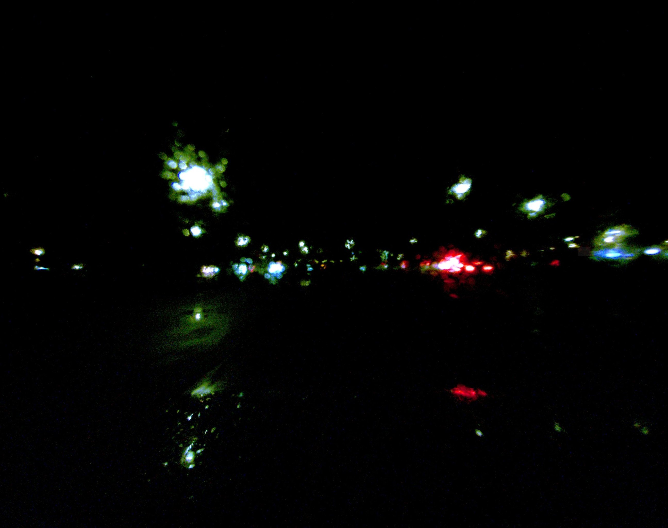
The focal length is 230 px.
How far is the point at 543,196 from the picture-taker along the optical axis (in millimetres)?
14164

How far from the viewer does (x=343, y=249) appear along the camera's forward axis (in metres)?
63.1

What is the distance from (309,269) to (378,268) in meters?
10.9

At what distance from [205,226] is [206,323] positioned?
20183 millimetres

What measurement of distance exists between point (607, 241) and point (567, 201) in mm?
71053

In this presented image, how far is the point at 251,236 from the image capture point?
19626 millimetres

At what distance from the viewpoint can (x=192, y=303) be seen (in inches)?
410

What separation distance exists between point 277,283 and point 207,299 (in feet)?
30.0

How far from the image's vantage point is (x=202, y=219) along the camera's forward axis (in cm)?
2862

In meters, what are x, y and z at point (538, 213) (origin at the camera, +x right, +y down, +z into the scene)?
(12.39, -3.26, 14.32)

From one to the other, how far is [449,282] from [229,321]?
8331mm

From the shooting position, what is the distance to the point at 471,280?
9598 mm

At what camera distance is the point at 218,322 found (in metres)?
6.84

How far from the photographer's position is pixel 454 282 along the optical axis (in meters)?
9.63

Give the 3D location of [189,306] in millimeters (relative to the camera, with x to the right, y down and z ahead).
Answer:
(-5958, 1626, 9575)

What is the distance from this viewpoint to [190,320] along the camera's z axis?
283 inches

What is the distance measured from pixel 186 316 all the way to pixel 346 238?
55.4 m

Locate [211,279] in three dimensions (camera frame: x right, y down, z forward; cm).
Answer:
(-1361, 145, 2574)
